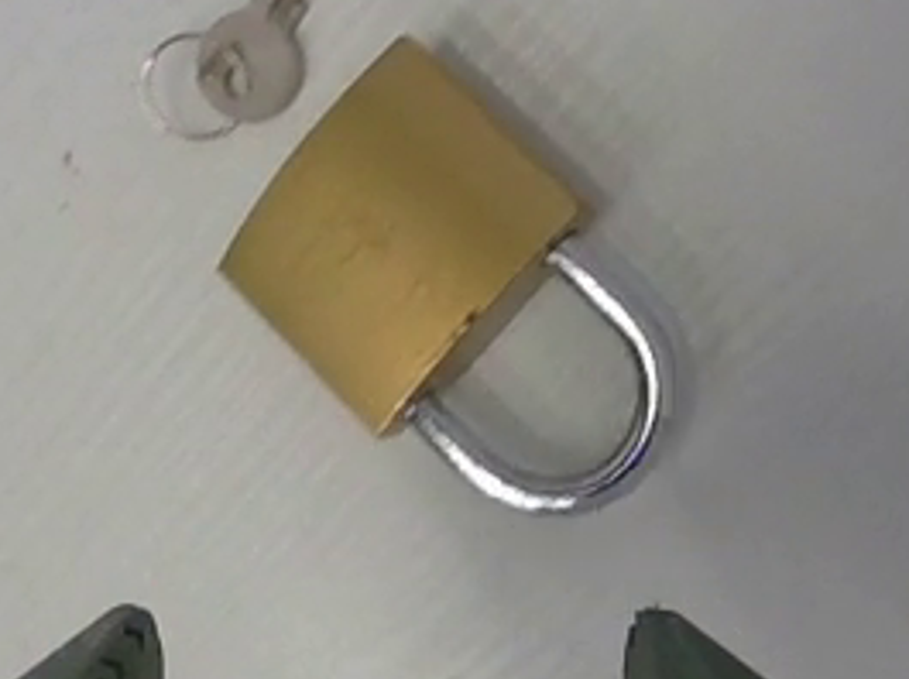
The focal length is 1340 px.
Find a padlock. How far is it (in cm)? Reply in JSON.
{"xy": [409, 228], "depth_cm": 19.7}
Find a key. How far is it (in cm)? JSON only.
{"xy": [248, 56], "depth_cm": 22.2}
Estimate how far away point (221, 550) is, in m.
0.236
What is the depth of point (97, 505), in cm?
24.5
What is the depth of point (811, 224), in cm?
19.2
